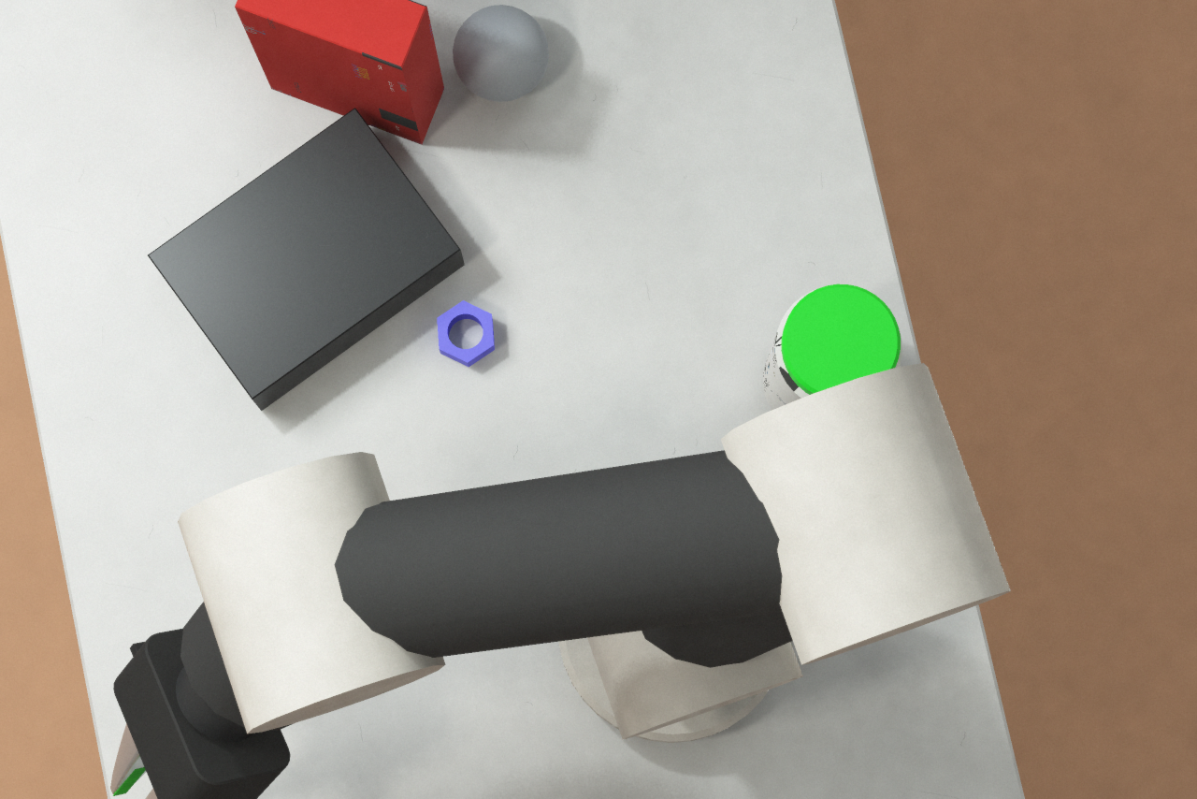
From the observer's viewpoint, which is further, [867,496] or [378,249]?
[378,249]

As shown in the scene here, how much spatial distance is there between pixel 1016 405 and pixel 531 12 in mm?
879

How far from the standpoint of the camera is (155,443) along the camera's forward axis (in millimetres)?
1642

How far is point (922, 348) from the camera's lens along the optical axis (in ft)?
7.98

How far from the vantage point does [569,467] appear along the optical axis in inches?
64.55

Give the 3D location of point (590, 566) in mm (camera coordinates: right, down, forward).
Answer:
(-4, 76, 1272)

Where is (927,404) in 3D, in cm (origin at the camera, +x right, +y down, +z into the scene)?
(14.7, 0.2, 124.7)

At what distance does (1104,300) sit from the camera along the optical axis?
7.998 feet

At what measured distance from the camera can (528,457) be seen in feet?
5.38

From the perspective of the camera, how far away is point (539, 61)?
1.63 metres

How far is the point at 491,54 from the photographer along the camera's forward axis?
63.76 inches

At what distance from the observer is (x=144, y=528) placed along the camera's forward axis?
5.362 ft

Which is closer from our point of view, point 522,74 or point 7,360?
point 522,74

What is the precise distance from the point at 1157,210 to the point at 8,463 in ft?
3.36

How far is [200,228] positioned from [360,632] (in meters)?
0.39

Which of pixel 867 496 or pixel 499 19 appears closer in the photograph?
pixel 867 496

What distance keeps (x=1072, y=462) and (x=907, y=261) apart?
22.5cm
